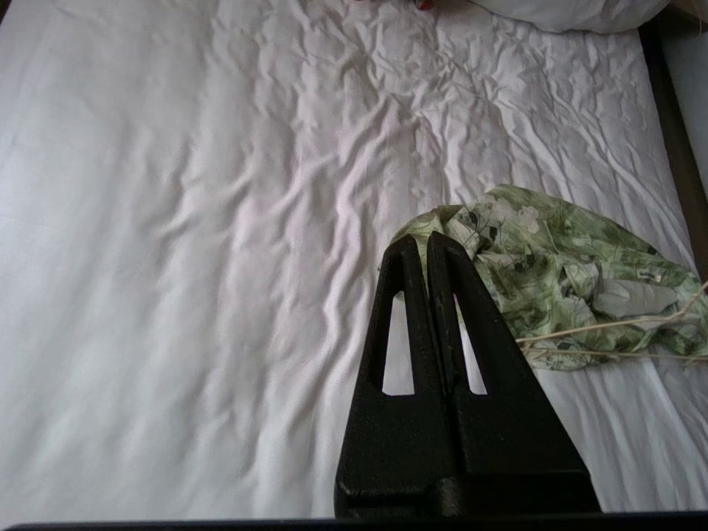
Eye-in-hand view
* **the spot at (327, 467) vs the spot at (298, 96) farther:** spot at (298, 96)
* **the spot at (346, 188) distance from viewpoint (millimetres):** 654
* **the spot at (298, 96) → the spot at (327, 467) length (millimetres):** 494
* **sensor-to-spot at (321, 399) distance (millimetres):** 532
